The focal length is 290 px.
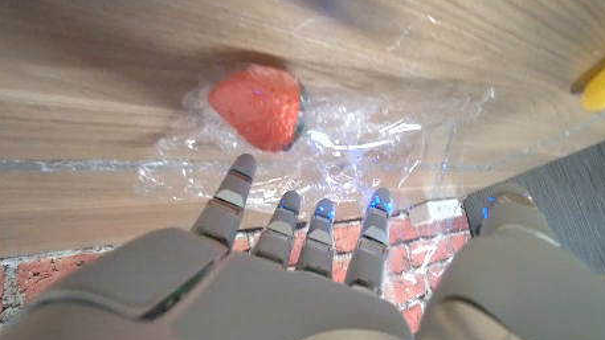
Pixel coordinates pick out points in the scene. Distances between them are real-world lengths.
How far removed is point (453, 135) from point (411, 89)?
0.144 m

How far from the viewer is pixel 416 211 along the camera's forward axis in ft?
2.428

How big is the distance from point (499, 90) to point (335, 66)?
0.567 feet

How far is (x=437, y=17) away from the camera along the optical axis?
0.164 m

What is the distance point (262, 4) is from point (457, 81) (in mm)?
164

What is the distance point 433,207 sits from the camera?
71.2 cm

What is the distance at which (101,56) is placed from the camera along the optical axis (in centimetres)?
15.3

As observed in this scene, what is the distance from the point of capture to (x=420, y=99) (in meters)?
0.242

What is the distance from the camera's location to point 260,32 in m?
0.154

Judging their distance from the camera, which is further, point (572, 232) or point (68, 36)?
point (572, 232)

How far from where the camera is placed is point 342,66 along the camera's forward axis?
187 mm

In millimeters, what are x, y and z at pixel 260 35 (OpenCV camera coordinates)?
(-19, -60, 155)

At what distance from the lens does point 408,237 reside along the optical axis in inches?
28.98

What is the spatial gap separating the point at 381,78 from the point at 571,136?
0.465 metres

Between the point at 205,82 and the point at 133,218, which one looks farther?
the point at 133,218

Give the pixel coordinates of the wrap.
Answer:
[350,152]

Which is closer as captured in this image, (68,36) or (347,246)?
(68,36)

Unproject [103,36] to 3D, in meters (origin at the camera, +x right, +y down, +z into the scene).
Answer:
(-0.082, -0.051, 0.144)
